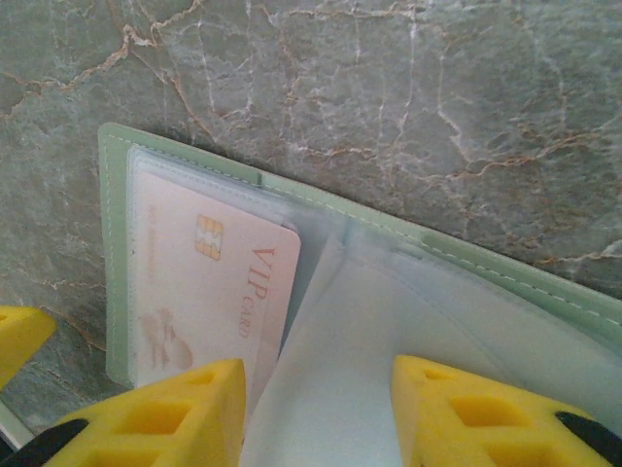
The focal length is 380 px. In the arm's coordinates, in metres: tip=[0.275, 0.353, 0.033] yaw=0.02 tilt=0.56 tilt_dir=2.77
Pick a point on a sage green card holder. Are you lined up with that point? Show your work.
Sage green card holder: at (588, 310)
Spot straight below the gripper: (334, 355)
Offset right in the picture ~ 0.053 m
Offset up in the picture ~ 0.024 m
Picture right, in the arm's axes = (cos(yaw), sin(yaw)) = (cos(0.02), sin(0.02)) = (1.000, 0.020)
Picture up, in the arm's axes = (-sin(yaw), cos(yaw)) = (-0.020, 1.000)
Move = offset right * picture right + offset up * picture up = 0.053 * (1.000, 0.020) + 0.024 * (-0.020, 1.000) = (0.053, 0.025) m
Target = tip + move = (0.275, 0.353) + (0.053, 0.025) = (0.328, 0.378) m
Distance to move = sqrt(0.053**2 + 0.025**2) = 0.059 m
Lined up (within 0.02 m)? 0.059 >= 0.02, so no
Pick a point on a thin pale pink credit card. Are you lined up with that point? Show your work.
Thin pale pink credit card: at (212, 267)
Spot straight below the gripper: (334, 355)
Offset right in the picture ~ -0.034 m
Offset up in the picture ~ 0.021 m
Picture right, in the arm's axes = (cos(yaw), sin(yaw)) = (cos(0.02), sin(0.02)) = (1.000, 0.020)
Picture up, in the arm's axes = (-sin(yaw), cos(yaw)) = (-0.020, 1.000)
Move = offset right * picture right + offset up * picture up = -0.034 * (1.000, 0.020) + 0.021 * (-0.020, 1.000) = (-0.034, 0.020) m
Target = tip + move = (0.275, 0.353) + (-0.034, 0.020) = (0.241, 0.373) m
Distance to move = sqrt((-0.034)**2 + 0.020**2) = 0.039 m
Lined up (within 0.02 m)? 0.039 >= 0.02, so no
